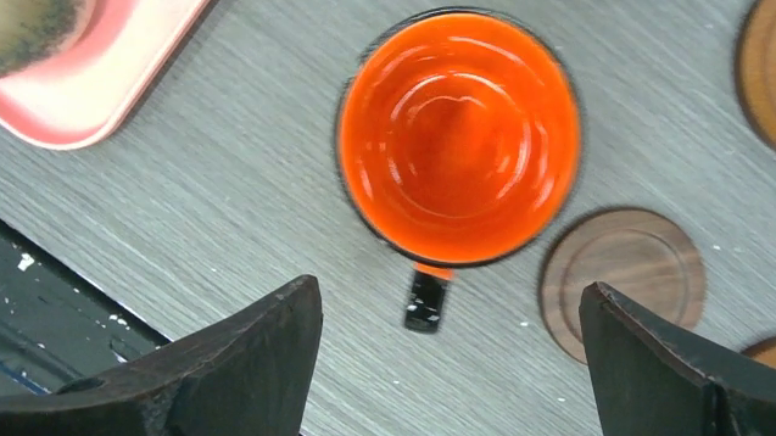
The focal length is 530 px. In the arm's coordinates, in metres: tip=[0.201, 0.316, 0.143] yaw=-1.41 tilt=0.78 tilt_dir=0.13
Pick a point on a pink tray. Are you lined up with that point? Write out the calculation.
Pink tray: at (62, 102)
Going straight down, the gripper lands at: (448, 268)
Offset right in the image ≈ -0.193 m
Offset up in the image ≈ 0.071 m
Image right, in the arm's axes = (cos(yaw), sin(yaw)) = (cos(-1.41), sin(-1.41)) = (0.160, -0.987)
Image up, in the arm's axes = (-sin(yaw), cos(yaw)) = (0.987, 0.160)
Move = offset right × image right + offset up × image up = -0.193 × (0.160, -0.987) + 0.071 × (0.987, 0.160) = (0.039, 0.202) m
New position = tip + move = (0.201, 0.316) + (0.039, 0.202) = (0.240, 0.518) m
Distance to move = √(0.039² + 0.202²) = 0.206 m
Lined up (within 0.02 m)? 0.206 ≥ 0.02, so no
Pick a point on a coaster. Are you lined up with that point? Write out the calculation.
Coaster: at (626, 249)
Going straight down, the gripper lands at: (448, 268)
Offset right in the image ≈ 0.095 m
Offset up in the image ≈ -0.005 m (measured parallel to the ground, though from here the point appears above the landing spot)
Image right, in the arm's axes = (cos(yaw), sin(yaw)) = (cos(-1.41), sin(-1.41)) = (0.160, -0.987)
Image up, in the arm's axes = (-sin(yaw), cos(yaw)) = (0.987, 0.160)
Move = offset right × image right + offset up × image up = 0.095 × (0.160, -0.987) + (-0.005) × (0.987, 0.160) = (0.010, -0.095) m
New position = tip + move = (0.201, 0.316) + (0.010, -0.095) = (0.211, 0.221) m
Distance to move = √(0.010² + (-0.095)²) = 0.096 m
Lined up (within 0.02 m)? 0.096 ≥ 0.02, so no
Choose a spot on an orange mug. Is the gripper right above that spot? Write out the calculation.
Orange mug: at (457, 143)
Going straight down, the gripper lands at: (448, 268)
Offset right in the image ≈ 0.006 m
Offset up in the image ≈ 0.050 m
Image right, in the arm's axes = (cos(yaw), sin(yaw)) = (cos(-1.41), sin(-1.41)) = (0.160, -0.987)
Image up, in the arm's axes = (-sin(yaw), cos(yaw)) = (0.987, 0.160)
Move = offset right × image right + offset up × image up = 0.006 × (0.160, -0.987) + 0.050 × (0.987, 0.160) = (0.050, 0.002) m
New position = tip + move = (0.201, 0.316) + (0.050, 0.002) = (0.251, 0.318) m
Distance to move = √(0.050² + 0.002²) = 0.050 m
Lined up (within 0.02 m)? 0.050 ≥ 0.02, so no
